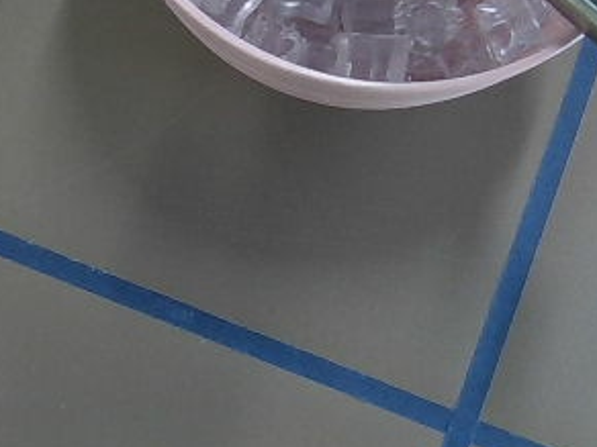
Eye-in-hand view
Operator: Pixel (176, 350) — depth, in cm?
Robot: Around 37.4 centimetres.
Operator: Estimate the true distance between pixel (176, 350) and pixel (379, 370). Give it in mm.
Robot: Roughly 81 millimetres.
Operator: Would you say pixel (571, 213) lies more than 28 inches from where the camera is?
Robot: Nope
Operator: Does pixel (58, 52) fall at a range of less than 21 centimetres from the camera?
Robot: Nope
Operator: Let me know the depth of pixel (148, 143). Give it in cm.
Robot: That's 39.0 centimetres.
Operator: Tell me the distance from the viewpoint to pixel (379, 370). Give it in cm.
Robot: Around 38.1 centimetres.
